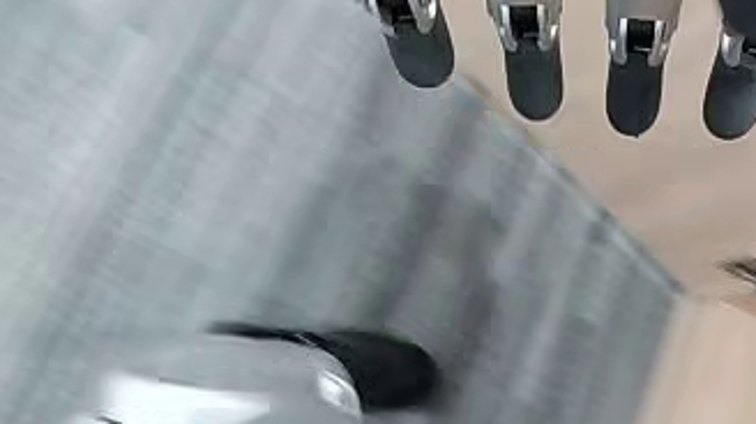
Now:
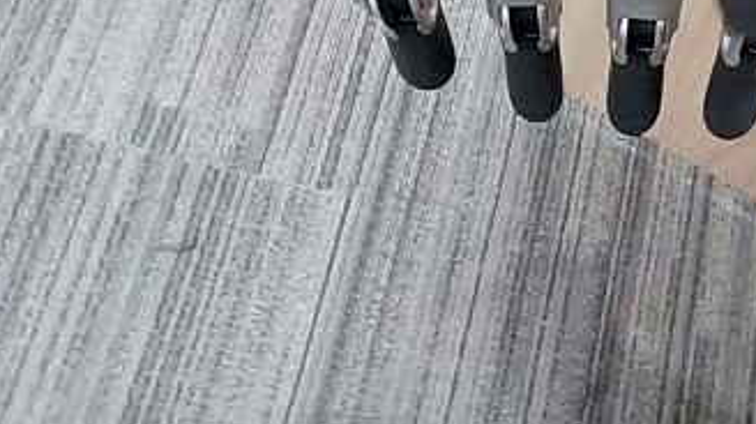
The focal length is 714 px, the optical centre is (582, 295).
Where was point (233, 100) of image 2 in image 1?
out of view
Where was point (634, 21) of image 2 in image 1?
on the gripper
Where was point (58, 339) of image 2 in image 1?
out of view
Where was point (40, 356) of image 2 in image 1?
out of view
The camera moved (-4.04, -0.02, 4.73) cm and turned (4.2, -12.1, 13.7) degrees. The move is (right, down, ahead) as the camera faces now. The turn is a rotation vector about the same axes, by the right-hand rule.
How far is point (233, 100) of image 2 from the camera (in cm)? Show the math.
Same point in image 1: out of view, so can't triangulate
Estimated depth ≈ 56.9 cm
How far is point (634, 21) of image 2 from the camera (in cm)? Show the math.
Same point in image 1: it moves with the camera, so can't triangulate
Estimated depth ≈ 14.9 cm
